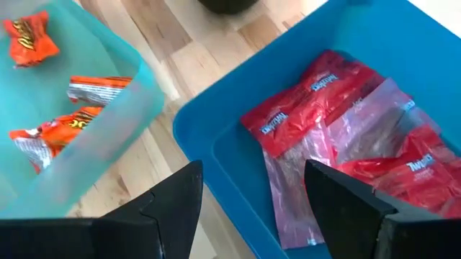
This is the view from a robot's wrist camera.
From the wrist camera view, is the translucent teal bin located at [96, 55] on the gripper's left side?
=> yes
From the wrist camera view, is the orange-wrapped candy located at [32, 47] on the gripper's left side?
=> yes
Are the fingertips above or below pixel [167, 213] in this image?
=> above
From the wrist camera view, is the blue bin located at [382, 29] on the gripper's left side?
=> no
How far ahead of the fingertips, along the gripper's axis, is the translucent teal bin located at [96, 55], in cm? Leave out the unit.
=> 18.2
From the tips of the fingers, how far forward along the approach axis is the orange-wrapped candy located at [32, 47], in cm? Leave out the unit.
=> 17.9
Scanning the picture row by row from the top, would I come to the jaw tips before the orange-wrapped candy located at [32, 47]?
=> no
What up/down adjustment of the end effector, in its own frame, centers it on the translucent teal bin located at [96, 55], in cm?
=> 4.3 up
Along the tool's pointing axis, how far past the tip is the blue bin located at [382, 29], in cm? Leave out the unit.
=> 10.0
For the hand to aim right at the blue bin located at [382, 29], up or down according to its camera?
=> up
